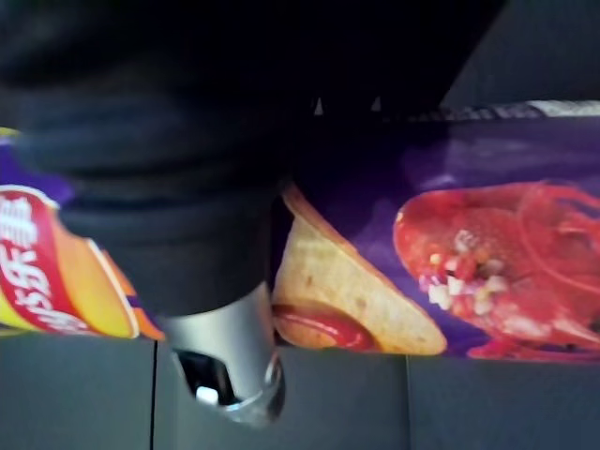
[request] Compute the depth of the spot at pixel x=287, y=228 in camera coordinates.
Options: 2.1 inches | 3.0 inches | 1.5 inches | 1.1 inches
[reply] 3.0 inches
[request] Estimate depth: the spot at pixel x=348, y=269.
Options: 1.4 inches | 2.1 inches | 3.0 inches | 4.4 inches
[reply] 3.0 inches
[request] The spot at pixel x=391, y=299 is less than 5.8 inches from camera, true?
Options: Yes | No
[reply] Yes
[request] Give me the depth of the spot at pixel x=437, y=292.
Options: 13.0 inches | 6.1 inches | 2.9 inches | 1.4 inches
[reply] 2.9 inches
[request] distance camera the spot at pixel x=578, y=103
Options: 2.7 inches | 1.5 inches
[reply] 2.7 inches
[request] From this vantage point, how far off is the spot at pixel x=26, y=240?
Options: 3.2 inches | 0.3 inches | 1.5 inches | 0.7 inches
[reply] 3.2 inches
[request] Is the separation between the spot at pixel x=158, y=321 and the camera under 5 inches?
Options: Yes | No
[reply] Yes
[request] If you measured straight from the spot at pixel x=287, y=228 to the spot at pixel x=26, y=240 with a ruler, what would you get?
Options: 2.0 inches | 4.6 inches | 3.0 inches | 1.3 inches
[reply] 3.0 inches
